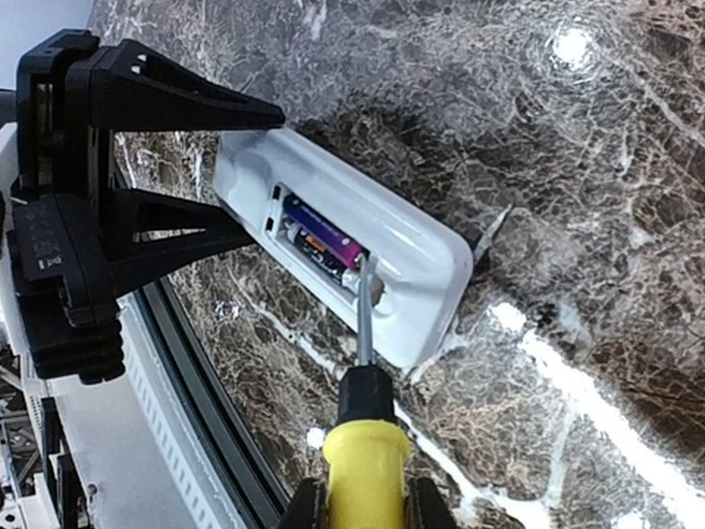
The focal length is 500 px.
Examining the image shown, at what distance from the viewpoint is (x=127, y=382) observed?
0.402 meters

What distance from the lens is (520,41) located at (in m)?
0.139

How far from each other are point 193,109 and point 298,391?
0.131 m

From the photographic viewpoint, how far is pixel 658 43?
0.108m

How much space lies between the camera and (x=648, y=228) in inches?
4.56

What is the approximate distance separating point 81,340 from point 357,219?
9.1 centimetres

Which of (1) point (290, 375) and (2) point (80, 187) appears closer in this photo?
(2) point (80, 187)

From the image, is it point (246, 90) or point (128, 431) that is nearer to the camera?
point (246, 90)

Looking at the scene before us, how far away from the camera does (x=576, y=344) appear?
13.2 cm

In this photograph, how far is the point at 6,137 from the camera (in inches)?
5.38

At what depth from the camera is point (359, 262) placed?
163 mm

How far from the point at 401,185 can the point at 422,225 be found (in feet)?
0.105

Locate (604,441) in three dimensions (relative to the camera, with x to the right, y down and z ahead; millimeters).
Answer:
(71, 51, 126)

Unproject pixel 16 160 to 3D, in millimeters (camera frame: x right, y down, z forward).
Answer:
(-118, -35, 147)

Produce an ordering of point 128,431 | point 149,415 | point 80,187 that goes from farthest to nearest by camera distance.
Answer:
point 128,431 > point 149,415 > point 80,187

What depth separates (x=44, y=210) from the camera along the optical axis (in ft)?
0.399

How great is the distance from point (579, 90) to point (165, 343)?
1.009ft
